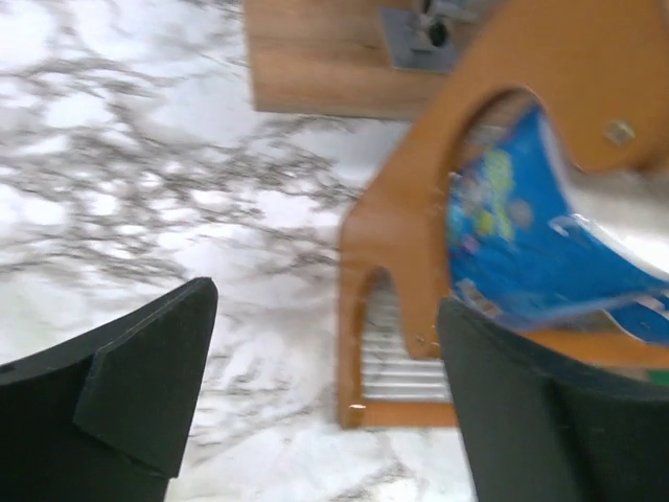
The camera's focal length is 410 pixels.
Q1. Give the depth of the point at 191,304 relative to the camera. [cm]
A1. 13.2 cm.

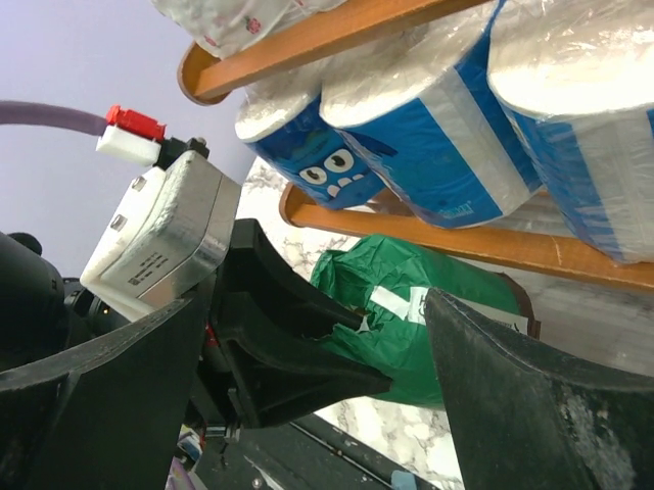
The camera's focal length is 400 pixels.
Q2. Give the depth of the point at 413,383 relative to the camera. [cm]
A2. 22.4 cm.

